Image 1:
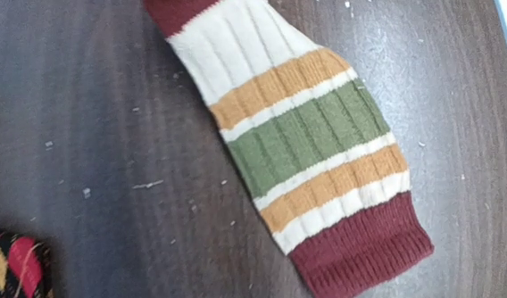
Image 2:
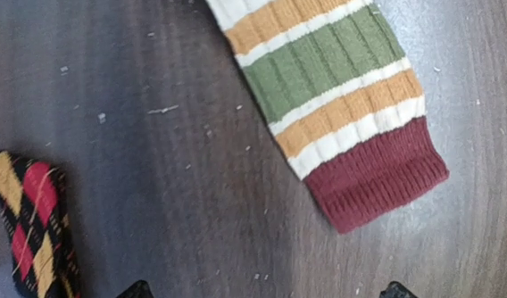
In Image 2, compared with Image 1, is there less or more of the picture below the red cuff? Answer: More.
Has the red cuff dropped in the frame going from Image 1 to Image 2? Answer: No.
